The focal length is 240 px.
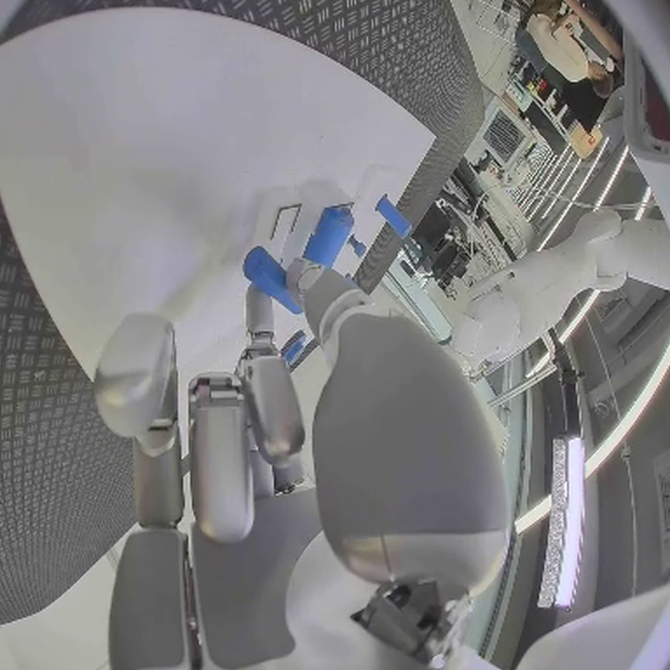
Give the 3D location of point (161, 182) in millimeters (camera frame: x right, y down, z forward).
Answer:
(-63, -47, 64)

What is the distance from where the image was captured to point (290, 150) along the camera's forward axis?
109 millimetres

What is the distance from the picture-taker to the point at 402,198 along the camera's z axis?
1.105 feet

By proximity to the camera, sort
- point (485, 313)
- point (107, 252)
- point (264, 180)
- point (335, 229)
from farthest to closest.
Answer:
point (485, 313), point (335, 229), point (264, 180), point (107, 252)

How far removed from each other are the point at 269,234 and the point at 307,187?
4.2 centimetres

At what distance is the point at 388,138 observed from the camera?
0.582 ft

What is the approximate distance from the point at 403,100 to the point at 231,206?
0.17 m

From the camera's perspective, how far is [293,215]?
0.13 meters

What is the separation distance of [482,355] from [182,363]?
0.38 meters

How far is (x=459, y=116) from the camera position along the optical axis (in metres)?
0.28

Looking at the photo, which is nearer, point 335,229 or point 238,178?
point 238,178

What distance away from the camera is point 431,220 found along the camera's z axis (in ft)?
5.29

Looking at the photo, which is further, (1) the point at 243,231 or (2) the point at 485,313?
(2) the point at 485,313

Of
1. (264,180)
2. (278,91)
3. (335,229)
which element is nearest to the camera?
(278,91)

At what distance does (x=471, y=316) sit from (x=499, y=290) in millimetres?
60

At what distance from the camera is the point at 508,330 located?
11.60 inches

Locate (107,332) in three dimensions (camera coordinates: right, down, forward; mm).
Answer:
(-107, -3, 76)

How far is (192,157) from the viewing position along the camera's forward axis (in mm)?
69

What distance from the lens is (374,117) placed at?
0.468ft

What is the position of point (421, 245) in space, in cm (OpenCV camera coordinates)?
(68.7, -56.8, 173.8)

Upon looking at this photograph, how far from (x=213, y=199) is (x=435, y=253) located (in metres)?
1.89

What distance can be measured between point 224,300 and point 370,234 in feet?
0.78

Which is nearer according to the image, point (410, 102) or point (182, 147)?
point (182, 147)
